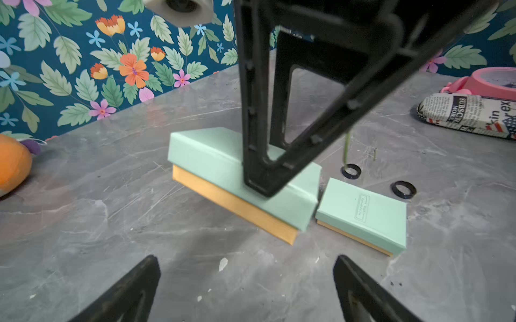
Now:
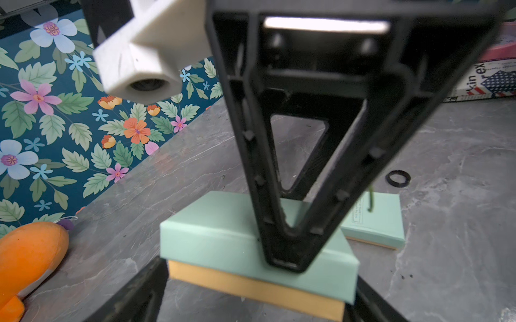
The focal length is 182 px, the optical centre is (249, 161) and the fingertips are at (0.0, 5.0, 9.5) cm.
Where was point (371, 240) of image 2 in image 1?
[368, 241]
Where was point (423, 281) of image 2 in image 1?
[412, 292]
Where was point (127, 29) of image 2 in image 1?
out of view
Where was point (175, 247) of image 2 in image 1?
[180, 155]
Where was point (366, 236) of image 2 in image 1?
[365, 235]
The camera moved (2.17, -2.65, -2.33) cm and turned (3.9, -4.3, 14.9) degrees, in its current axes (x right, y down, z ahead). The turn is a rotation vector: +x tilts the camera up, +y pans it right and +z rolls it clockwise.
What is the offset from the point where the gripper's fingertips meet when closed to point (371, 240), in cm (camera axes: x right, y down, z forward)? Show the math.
Match in image 1: (368, 241)
Lens distortion: small
With the camera's turn undone = (368, 241) rotated by (-3.9, 4.3, -14.9) degrees = (412, 223)
Parallax in x = 412 - 371 = 41 px
Pixels from centre = 412 - 249 = 163 px
Depth = (focal length * move right - pixels from centre * move ahead) / parallax = (182 * 2.17 - 163 * (-2.33)) / 41 = (394.94 - (-379.79)) / 41 = 774.73 / 41 = 18.9 cm
Right of the camera ≈ 12.7 cm
Down from the camera ≈ 7.7 cm
From the fingertips = (right, down, depth) - fingertips = (12.7, 7.7, 18.9) - (0.0, 5.0, 9.5) = (12.7, 2.7, 9.4) cm
Would closing now pinch that exact spot? no
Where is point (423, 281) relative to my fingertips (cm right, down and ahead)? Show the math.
Match in image 1: (412, 292)
Lens distortion: small
With the camera's turn undone = (412, 292) rotated by (-3.9, 4.3, -14.9) degrees = (482, 268)
Parallax in x = 482 - 423 = 59 px
Pixels from centre = 482 - 249 = 233 px
Depth = (focal length * move right - pixels from centre * move ahead) / parallax = (182 * 2.17 - 233 * (-2.33)) / 59 = (394.94 - (-542.89)) / 59 = 937.83 / 59 = 15.9 cm
Right of the camera ≈ 15.3 cm
Down from the camera ≈ 9.8 cm
From the fingertips = (right, down, depth) - fingertips = (15.3, 9.8, 15.9) - (0.0, 5.0, 9.5) = (15.3, 4.8, 6.4) cm
Would closing now pinch that exact spot? no
